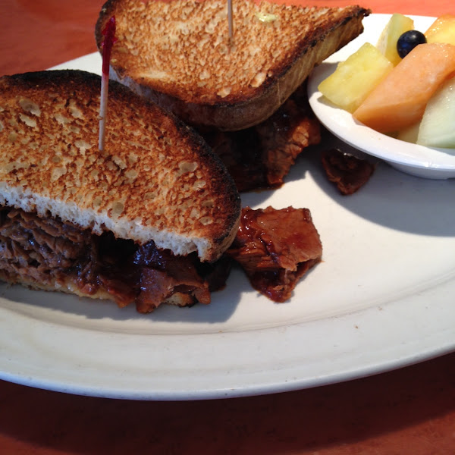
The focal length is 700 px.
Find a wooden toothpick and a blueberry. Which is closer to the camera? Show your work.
Wooden toothpick: at (105, 76), depth ≈ 29.2 cm
Blueberry: at (409, 42), depth ≈ 34.0 cm
Depths: 29.2 < 34.0
Closer: wooden toothpick
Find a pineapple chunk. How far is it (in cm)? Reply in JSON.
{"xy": [356, 77], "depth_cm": 33.9}
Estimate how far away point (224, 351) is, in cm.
27.4
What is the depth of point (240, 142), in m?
0.359
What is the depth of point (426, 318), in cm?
27.1
